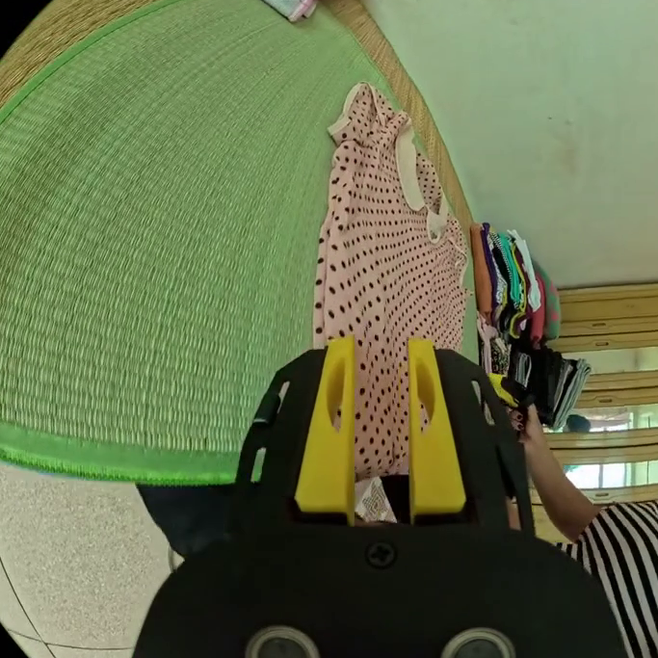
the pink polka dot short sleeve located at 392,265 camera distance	57.4 cm.
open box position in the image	Not in view.
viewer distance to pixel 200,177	26.5 cm.
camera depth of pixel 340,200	44.0 cm.
